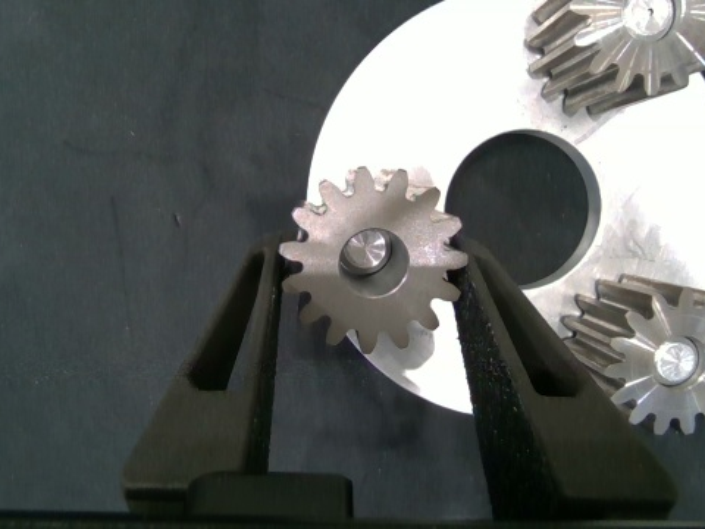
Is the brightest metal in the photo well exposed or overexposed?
Overexposed in places
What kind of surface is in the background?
It is a plain, dark grey surface with faint marks.
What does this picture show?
A dark two-fingered gripper holds a metal gear over a pin at the edge of a round metal plate that has two other gears on it.
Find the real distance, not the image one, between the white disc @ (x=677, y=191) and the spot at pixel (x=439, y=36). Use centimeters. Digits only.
9.1
